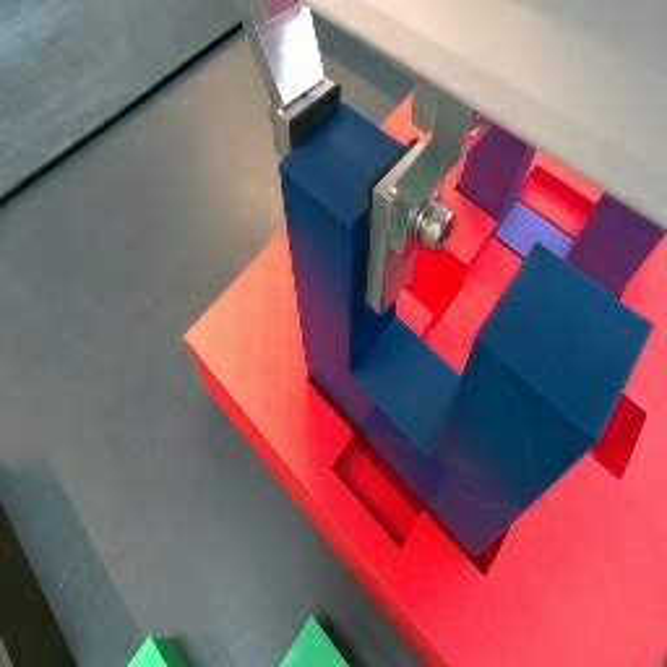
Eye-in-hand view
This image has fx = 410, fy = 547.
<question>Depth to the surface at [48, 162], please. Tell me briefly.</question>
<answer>The surface at [48, 162] sits about 0.340 m away.</answer>
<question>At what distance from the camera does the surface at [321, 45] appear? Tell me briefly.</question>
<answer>About 0.408 m.</answer>
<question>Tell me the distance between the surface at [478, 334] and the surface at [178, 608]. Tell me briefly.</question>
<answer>Somewhere around 0.195 m.</answer>
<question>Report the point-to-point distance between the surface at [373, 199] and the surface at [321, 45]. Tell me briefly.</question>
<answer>~0.348 m</answer>
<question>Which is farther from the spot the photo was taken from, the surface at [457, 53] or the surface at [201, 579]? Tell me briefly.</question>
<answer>The surface at [201, 579] is the farther one.</answer>
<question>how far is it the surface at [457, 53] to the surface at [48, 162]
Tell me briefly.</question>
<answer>It's about 0.379 m.</answer>
